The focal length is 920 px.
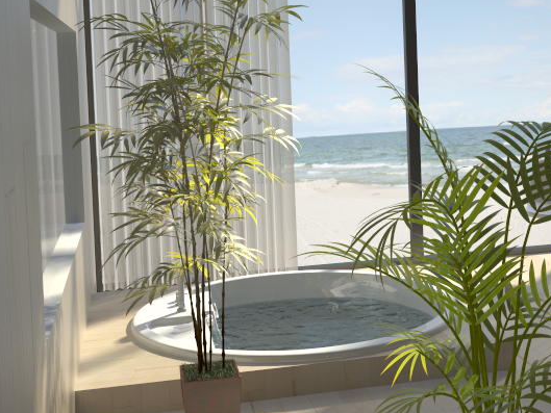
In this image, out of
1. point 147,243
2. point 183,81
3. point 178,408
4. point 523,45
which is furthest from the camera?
point 523,45

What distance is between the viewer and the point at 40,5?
115 inches

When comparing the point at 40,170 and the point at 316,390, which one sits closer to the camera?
the point at 40,170

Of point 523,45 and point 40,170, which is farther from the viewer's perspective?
point 523,45

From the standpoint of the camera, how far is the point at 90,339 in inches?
174

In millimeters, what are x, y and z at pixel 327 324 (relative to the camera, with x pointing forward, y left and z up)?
(4818, -271, -598)

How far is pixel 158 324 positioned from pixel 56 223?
1.01 m

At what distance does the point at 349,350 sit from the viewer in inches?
154

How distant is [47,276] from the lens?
3.30m

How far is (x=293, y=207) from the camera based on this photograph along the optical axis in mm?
5874

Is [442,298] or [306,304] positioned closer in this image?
[442,298]

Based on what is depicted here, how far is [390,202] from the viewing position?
54.5ft

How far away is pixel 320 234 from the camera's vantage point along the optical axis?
655 inches

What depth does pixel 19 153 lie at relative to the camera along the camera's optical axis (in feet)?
7.30

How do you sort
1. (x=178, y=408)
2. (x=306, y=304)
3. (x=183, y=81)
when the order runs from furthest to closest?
(x=306, y=304) → (x=178, y=408) → (x=183, y=81)

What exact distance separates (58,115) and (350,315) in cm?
187

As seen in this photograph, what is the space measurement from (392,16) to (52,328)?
1401 centimetres

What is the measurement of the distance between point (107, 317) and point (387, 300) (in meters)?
1.51

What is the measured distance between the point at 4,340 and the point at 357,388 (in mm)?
2244

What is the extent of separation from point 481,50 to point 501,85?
2.40 ft

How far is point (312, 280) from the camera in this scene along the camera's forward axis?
5385 millimetres

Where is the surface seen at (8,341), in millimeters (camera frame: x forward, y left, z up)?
(1959, 532, -267)

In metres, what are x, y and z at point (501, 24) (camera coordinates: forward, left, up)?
(16.01, -4.04, 3.24)
